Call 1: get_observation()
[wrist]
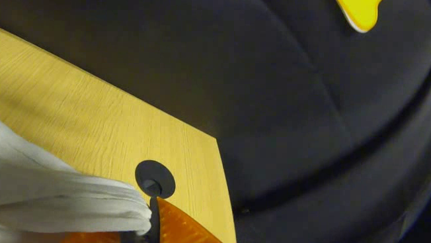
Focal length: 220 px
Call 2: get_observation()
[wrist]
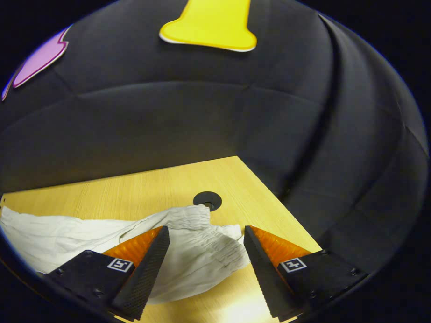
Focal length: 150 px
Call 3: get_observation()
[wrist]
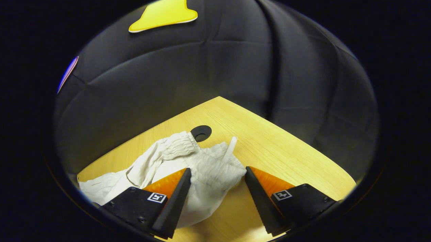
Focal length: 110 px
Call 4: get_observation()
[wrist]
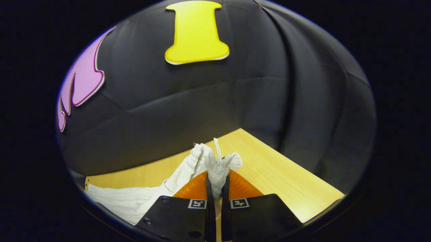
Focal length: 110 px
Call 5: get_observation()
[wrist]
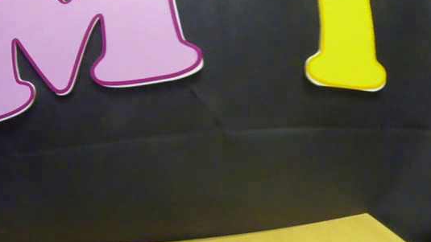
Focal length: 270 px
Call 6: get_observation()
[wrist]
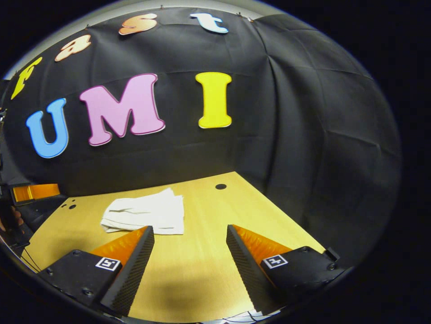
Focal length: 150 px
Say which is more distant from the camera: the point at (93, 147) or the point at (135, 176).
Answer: point at (135, 176)
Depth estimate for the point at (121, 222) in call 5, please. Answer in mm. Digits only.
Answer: 415
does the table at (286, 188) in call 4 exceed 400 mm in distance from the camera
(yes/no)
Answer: No.
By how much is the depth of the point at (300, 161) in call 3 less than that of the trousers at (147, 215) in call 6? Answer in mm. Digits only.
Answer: 271
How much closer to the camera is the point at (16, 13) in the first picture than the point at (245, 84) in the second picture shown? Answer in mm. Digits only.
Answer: 113
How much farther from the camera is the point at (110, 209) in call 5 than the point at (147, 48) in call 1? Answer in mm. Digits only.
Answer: 181
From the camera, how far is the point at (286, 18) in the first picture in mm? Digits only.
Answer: 206
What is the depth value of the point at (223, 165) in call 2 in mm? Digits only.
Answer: 407
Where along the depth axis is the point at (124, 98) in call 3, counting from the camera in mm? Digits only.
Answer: 239
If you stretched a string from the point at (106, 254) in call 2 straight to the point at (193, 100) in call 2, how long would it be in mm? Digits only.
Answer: 267
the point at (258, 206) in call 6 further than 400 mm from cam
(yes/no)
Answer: Yes.
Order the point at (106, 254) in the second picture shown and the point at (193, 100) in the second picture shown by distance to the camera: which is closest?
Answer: point at (106, 254) in the second picture shown
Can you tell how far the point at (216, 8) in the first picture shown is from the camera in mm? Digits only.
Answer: 190
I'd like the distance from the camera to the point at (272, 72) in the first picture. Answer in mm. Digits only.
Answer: 277
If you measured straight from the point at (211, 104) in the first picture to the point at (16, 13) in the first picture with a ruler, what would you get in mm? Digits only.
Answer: 316
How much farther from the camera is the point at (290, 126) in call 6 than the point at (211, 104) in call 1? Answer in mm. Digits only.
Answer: 373
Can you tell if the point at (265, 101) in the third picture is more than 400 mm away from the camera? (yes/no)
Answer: Yes.
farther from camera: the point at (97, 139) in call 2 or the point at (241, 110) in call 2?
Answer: point at (241, 110) in call 2
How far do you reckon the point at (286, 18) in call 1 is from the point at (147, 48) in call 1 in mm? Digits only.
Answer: 170
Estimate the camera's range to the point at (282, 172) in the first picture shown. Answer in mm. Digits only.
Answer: 528
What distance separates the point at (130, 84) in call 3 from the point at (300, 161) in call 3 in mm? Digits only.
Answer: 498
